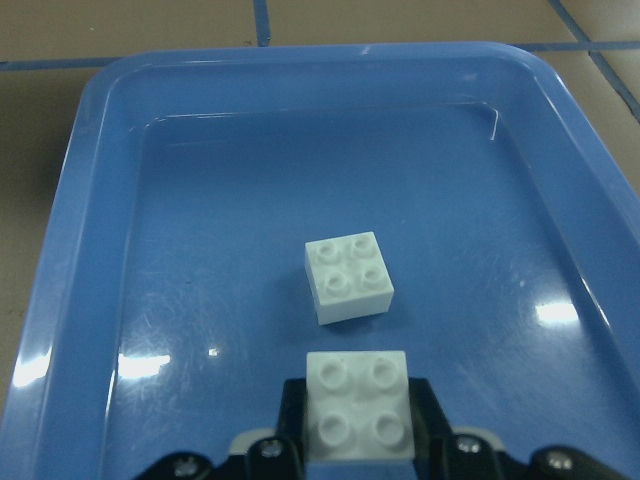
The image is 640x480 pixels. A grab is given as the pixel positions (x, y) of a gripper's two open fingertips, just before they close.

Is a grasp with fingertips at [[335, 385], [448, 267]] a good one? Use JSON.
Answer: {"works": false, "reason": "slips"}

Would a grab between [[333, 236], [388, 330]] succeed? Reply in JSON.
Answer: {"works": true}

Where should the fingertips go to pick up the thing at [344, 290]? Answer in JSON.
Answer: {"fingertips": [[286, 294], [402, 273]]}

